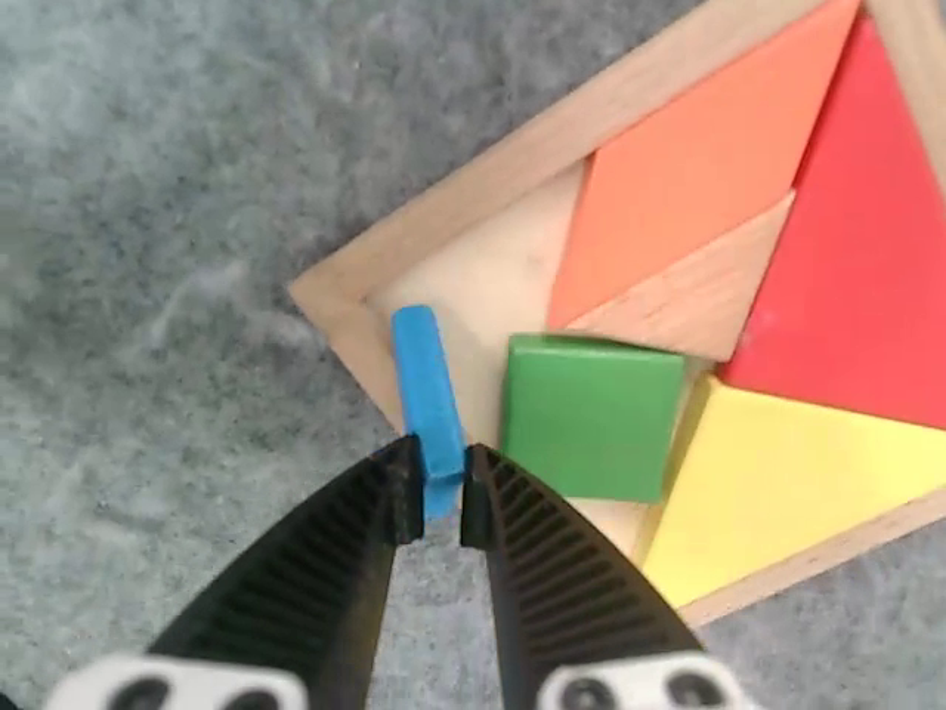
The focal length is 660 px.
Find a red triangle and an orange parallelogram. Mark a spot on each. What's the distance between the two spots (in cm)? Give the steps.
Red triangle: pixel (865, 252), depth: about 12.5 cm
Orange parallelogram: pixel (695, 169), depth: about 12.0 cm
Difference across the image: about 3.6 cm
Depth difference = 12.5 - 12.0 = 0.5 cm
Distance = sqrt(difference across the image^2 + depth difference^2) = sqrt(3.6^2 + 0.5^2) = 3.6 cm
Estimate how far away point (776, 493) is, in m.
0.146
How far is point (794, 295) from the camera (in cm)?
12.8
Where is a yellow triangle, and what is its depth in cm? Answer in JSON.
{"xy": [798, 474], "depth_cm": 14.4}
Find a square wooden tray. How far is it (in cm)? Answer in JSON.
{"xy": [318, 290], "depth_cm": 13.3}
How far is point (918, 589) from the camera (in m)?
0.170
